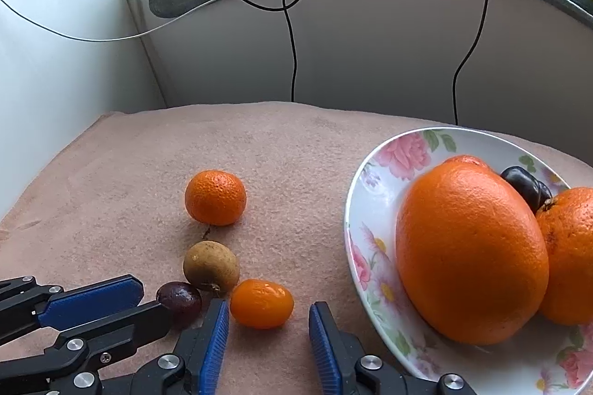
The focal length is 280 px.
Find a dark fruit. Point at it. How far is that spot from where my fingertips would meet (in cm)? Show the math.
Where the fingertips would meet: at (266, 314), depth ≈ 12.9 cm
Dark fruit: at (182, 298), depth ≈ 13.4 cm
Forward = object depth - fingertip depth = 13.4 - 12.9 = 0.5 cm
Right of the fingertips ≈ -4.2 cm
Down from the fingertips ≈ -0.6 cm
Total distance = √(forward² + right² + down²) = √(0.5² + (-4.2)² + (-0.6)²) = 4.3 cm
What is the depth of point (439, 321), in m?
0.087
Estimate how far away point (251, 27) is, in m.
0.321
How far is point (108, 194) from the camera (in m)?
0.227
